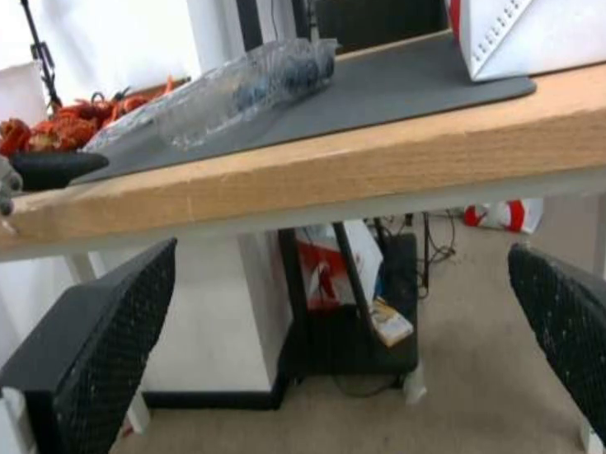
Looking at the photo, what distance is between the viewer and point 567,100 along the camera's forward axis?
7.90 inches

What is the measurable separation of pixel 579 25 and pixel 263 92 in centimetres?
22.3

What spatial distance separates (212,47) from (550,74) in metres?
0.866

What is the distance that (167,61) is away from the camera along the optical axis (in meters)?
0.901

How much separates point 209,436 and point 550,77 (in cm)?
116.1

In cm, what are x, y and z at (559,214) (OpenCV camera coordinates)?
(112.4, -3.9, 172.8)

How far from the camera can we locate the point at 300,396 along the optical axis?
47.93 inches

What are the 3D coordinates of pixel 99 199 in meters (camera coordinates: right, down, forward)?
(-0.137, -0.013, 0.270)

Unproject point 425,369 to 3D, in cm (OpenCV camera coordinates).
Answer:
(36.5, 32.2, 118.5)

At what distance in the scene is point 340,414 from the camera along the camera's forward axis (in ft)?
3.704

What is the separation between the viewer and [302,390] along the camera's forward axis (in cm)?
123.5

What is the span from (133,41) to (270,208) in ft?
2.700

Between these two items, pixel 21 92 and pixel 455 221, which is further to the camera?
pixel 455 221

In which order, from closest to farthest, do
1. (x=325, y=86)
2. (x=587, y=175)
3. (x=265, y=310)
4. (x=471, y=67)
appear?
1. (x=587, y=175)
2. (x=471, y=67)
3. (x=325, y=86)
4. (x=265, y=310)

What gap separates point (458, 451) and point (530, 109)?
0.918 metres

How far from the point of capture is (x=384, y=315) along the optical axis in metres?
1.243

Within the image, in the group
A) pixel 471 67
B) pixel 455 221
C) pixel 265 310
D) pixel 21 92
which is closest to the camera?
pixel 471 67

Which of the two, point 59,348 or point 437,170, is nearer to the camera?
point 59,348

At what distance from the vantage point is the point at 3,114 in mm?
520

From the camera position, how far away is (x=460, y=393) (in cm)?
108.6

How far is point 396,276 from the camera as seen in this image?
4.699 feet

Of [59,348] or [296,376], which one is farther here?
[296,376]

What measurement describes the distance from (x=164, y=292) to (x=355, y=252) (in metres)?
1.067
